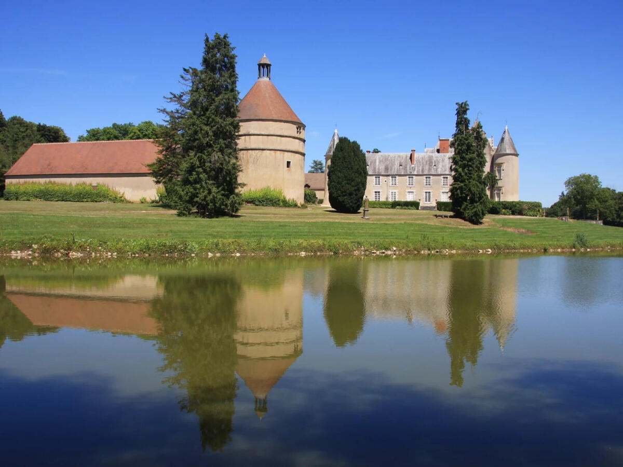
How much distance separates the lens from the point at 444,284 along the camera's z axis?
1603 centimetres

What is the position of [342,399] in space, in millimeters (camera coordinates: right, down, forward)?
(368, 1985, 6395)

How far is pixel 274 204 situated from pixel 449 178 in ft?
93.8

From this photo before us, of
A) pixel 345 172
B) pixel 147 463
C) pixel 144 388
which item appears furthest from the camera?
pixel 345 172

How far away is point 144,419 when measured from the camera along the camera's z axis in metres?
5.78

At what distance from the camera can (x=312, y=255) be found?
24594 mm

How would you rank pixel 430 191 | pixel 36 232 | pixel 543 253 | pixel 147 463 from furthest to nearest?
pixel 430 191 > pixel 543 253 > pixel 36 232 > pixel 147 463

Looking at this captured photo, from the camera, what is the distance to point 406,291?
14609mm

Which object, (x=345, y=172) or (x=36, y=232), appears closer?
(x=36, y=232)

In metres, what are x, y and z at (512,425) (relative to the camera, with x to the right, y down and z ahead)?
(2.16, 2.06, 5.76)

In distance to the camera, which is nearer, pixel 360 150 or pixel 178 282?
pixel 178 282

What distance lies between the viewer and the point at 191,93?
32.9 meters

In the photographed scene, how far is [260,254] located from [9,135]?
4420cm

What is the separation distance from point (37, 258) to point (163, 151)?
18747 millimetres

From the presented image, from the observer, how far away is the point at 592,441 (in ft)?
17.7

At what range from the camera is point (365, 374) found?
7.36m

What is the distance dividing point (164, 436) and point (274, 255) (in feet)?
60.9

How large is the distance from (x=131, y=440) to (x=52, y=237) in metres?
19.6

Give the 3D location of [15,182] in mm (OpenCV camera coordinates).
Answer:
(-25728, -4442, 46562)

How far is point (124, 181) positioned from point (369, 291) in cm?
3485

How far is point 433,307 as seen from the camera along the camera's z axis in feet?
40.2

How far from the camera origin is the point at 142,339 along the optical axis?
29.6 ft

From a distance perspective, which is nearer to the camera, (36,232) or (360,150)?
(36,232)
